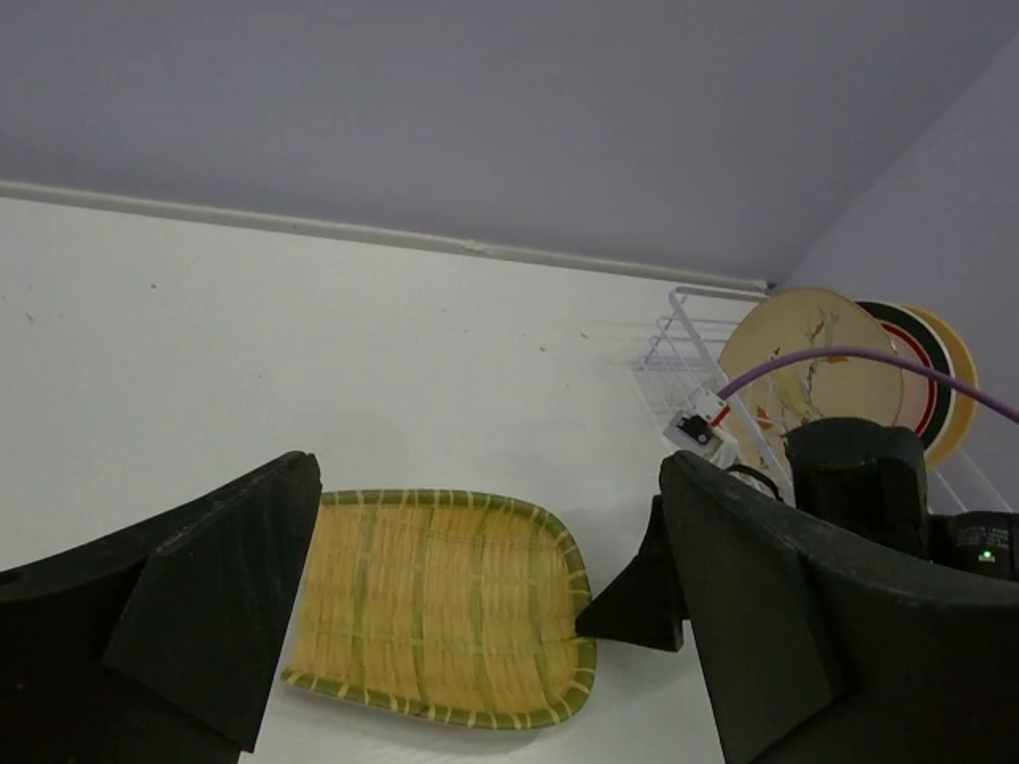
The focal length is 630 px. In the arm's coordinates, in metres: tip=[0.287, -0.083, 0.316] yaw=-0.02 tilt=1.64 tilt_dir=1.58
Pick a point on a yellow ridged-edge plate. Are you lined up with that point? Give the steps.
Yellow ridged-edge plate: at (438, 605)
Spot straight below the gripper: (305, 753)
Gap right in the picture ≈ 0.070 m
Gap up in the picture ≈ 0.098 m
Picture right, in the arm's axes = (cos(yaw), sin(yaw)) = (cos(-0.02), sin(-0.02)) = (1.000, -0.020)
Picture up, in the arm's axes = (-sin(yaw), cos(yaw)) = (0.020, 1.000)
Move = gap right × picture right + gap up × picture up = 0.070 × (1.000, -0.020) + 0.098 × (0.020, 1.000) = (0.072, 0.097) m
New position = tip + move = (0.287, -0.083) + (0.072, 0.097) = (0.359, 0.014) m
Length of the move = √(0.072² + 0.097²) = 0.121 m
Lined up (within 0.02 m)? 0.121 ≥ 0.02, so no
